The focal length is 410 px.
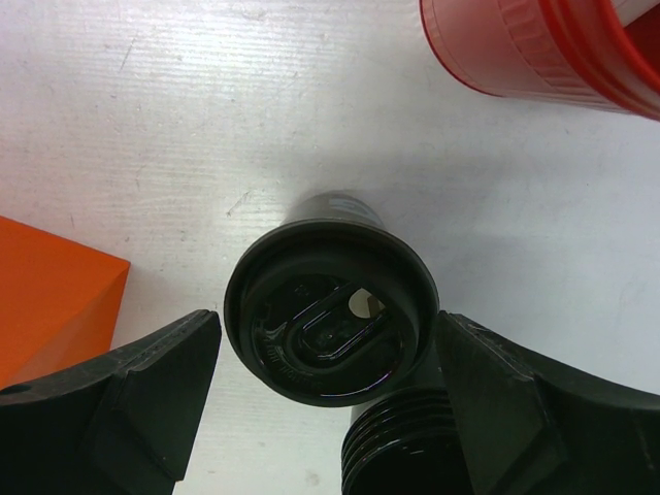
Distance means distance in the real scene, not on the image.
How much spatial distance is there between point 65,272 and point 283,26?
189 mm

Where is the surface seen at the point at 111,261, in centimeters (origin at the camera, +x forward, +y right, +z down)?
(26.2, -14.0, 1.0)

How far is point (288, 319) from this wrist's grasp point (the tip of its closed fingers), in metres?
0.01

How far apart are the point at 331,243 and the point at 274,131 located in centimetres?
11.6

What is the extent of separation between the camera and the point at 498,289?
0.27 meters

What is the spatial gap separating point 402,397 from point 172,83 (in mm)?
203

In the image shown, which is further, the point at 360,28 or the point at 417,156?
the point at 417,156

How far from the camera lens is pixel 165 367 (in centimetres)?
9.4

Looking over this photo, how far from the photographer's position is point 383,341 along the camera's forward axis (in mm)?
152

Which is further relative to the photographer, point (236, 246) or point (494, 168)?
point (236, 246)

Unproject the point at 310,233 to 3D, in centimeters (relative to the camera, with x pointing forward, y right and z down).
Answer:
(14.4, -0.6, -0.4)

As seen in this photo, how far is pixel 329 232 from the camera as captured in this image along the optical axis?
0.14 metres

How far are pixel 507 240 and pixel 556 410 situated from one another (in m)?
0.21

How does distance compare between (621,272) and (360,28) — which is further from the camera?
(621,272)

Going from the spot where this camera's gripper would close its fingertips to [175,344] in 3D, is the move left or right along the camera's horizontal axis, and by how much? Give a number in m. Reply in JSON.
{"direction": "left", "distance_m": 0.035}

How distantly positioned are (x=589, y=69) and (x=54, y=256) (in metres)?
0.28

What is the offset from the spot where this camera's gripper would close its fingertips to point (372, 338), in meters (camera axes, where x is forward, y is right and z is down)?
(0.003, 0.020, 0.016)

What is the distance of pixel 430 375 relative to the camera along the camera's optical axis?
0.646 ft

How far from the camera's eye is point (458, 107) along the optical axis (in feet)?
0.74

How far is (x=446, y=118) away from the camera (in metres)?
0.23

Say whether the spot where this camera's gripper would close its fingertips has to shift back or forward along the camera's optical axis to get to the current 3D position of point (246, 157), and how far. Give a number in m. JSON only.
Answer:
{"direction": "forward", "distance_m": 0.090}

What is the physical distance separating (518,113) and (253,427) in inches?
11.54

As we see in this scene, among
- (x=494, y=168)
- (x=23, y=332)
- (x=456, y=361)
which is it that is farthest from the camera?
(x=494, y=168)

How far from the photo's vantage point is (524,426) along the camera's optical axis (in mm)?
76

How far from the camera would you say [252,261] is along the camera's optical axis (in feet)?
0.49

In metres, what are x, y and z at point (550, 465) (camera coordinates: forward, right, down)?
(0.068, 0.037, 0.037)

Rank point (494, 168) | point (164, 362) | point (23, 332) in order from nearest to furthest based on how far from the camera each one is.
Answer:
point (164, 362), point (23, 332), point (494, 168)
